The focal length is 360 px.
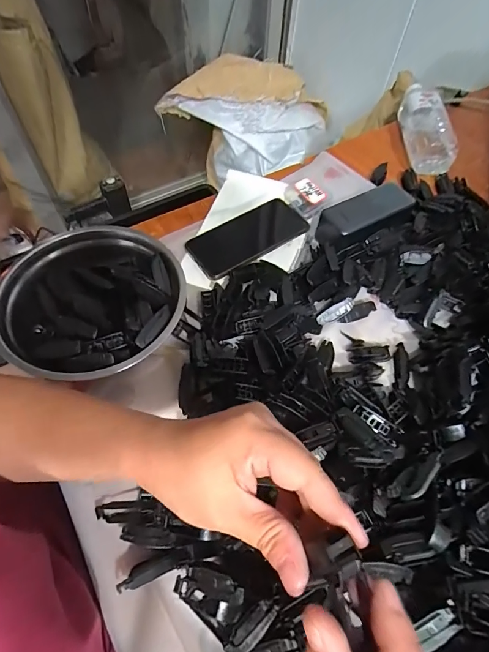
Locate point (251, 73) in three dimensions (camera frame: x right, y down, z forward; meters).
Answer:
(0.018, -0.710, 1.020)

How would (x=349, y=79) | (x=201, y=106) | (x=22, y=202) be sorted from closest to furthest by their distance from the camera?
1. (x=201, y=106)
2. (x=349, y=79)
3. (x=22, y=202)

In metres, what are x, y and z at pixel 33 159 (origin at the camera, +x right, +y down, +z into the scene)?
(-0.688, -0.543, 1.155)

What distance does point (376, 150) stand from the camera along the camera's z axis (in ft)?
2.218

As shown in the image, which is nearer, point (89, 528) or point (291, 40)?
point (89, 528)

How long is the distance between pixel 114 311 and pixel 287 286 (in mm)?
207

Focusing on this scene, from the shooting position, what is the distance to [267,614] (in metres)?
0.278

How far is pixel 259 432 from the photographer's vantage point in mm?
184

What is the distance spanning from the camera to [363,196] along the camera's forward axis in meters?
0.504

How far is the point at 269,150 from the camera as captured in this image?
1.073 metres

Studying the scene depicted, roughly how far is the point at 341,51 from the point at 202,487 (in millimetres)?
1358

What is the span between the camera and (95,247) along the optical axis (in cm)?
44.8

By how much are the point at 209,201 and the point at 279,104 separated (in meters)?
0.658

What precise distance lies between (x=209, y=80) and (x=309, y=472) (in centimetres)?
114.7

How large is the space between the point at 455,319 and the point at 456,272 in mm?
58

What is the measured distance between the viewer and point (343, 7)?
1.043 metres

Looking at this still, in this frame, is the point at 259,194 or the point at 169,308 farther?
the point at 259,194

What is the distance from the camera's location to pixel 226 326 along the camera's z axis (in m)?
0.409

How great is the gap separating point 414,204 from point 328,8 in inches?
36.20

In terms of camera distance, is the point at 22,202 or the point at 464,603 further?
the point at 22,202

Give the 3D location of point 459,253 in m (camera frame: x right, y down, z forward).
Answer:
(0.266, -0.091, 0.460)

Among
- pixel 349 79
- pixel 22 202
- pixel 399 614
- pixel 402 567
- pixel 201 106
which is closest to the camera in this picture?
pixel 399 614

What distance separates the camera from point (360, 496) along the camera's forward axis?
34.0 cm
